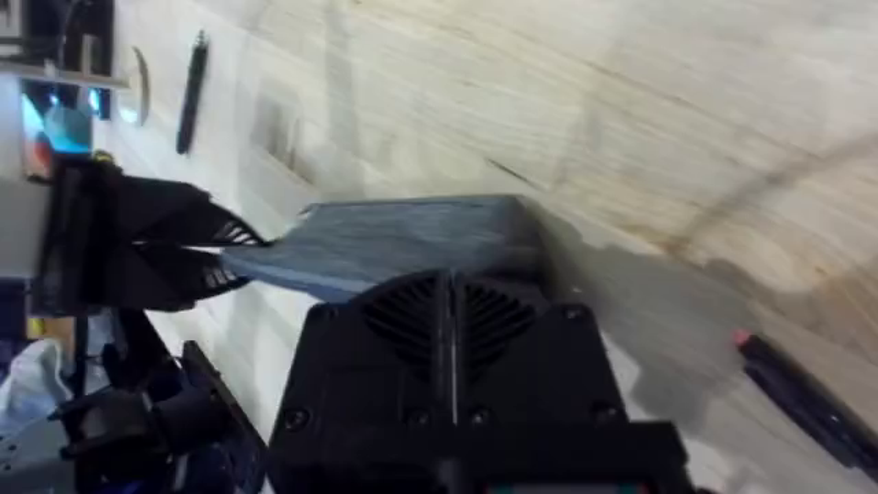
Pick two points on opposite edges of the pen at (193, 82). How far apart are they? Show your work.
Actual size ≈ 14.0 cm
Edge pixels: (181, 153), (203, 31)
Apparent size = √((203 − 181)² + (153 − 31)²) = 124 px
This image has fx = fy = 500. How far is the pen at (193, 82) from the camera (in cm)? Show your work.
Distance from the camera = focal length × actual size / apparent size = 500 × 14.0 / 124 = 56.5 cm
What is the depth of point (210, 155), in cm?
53.8
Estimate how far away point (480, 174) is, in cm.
29.3
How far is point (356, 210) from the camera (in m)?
0.304
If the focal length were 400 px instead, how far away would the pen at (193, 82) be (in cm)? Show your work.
Distance from the camera = focal length × actual size / apparent size = 400 × 14.0 / 124 = 45.2 cm
